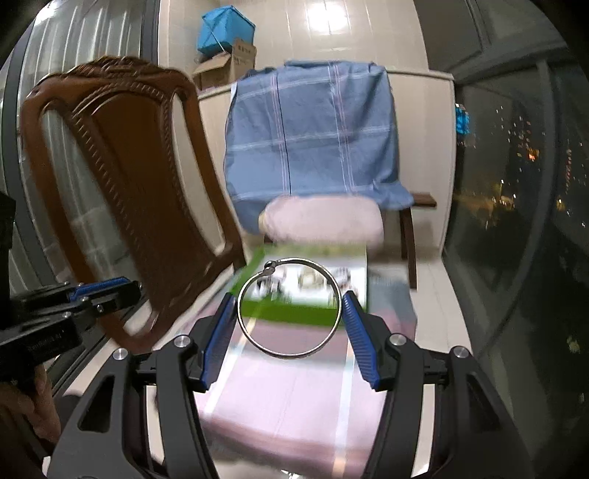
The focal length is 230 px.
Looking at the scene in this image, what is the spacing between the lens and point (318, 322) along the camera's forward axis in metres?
0.407

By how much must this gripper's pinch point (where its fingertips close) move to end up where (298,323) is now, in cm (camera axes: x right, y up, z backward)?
(1.2, -12.7, -29.2)

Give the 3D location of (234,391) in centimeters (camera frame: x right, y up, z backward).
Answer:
(-9.4, -25.1, -30.6)

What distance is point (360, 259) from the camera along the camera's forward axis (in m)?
0.549

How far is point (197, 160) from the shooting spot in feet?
1.606

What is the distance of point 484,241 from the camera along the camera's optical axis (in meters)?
0.734

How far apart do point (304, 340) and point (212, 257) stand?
27.5 cm

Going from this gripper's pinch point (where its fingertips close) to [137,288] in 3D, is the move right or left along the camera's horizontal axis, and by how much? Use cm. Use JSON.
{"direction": "left", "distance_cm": 12.3}

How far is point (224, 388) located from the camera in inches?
12.26

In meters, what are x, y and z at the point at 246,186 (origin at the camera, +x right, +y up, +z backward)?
(-0.244, 0.285, -1.181)

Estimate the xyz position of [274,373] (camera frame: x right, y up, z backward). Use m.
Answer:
(-0.029, -0.227, -0.335)

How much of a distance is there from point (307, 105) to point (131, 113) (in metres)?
0.954

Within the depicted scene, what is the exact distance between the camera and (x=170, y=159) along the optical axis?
40.0 centimetres

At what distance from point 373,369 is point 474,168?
1.200m

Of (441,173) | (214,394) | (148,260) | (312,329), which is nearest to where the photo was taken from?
(214,394)

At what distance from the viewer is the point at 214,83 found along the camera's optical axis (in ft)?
3.906

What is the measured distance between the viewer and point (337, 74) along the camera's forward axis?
0.924m

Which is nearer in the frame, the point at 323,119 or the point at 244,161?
the point at 323,119

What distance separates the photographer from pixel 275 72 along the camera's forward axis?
1.043 meters

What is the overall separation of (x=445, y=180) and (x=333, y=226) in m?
0.873

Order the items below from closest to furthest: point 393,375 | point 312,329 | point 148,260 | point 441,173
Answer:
point 393,375 → point 148,260 → point 312,329 → point 441,173

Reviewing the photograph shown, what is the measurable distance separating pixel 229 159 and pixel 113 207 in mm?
994

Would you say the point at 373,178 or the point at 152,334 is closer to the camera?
the point at 152,334

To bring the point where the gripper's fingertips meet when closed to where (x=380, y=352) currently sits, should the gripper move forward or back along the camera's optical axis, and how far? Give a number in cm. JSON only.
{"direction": "back", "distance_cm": 5.8}

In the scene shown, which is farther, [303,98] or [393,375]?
[303,98]

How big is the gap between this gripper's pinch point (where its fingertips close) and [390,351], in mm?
69

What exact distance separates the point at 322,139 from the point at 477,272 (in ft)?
3.356
